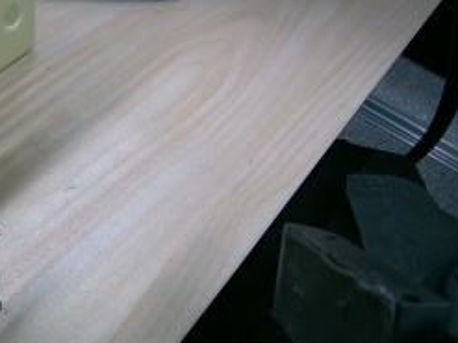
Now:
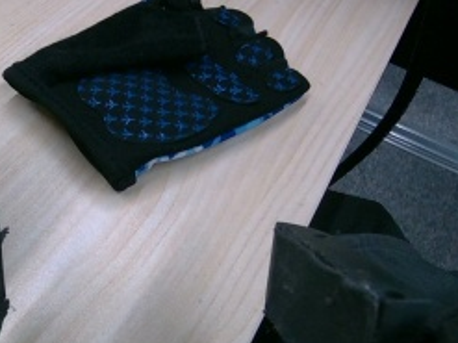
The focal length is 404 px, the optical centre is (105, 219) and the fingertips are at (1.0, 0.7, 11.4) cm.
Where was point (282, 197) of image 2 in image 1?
[331, 95]
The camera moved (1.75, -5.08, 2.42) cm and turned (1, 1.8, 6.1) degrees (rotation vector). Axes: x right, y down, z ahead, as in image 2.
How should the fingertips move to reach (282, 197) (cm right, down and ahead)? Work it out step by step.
Match in image 1: (331, 95)
Lens distortion: small
With the camera's turn undone = (331, 95) rotated by (-1, -1.8, -6.1) degrees = (300, 83)
Disparity in y = 83 − 197 = -114 px
Pixels from centre = 83 − 219 = -136 px
Depth = (focal length × move down − pixels from centre × move ahead) ÷ disparity = (404 × (-5.08) − (-136) × 2.42) ÷ (-114) = (-2052.32 − (-329.12)) ÷ (-114) = -1723.2 ÷ (-114) = 15.1 cm
Right of the camera = (x − centre x) × depth ÷ focal length = (282 − 105) × 15.1 ÷ 404 = 6.6 cm
Down from the camera = (y − centre y) × depth ÷ focal length = (197 − 219) × 15.1 ÷ 404 = -0.8 cm
Offset = (right, down, depth) − fingertips = (6.6, -0.8, 15.1) − (1.0, 0.7, 11.4) = (5.6, -1.5, 3.7) cm
Between the fingers? no
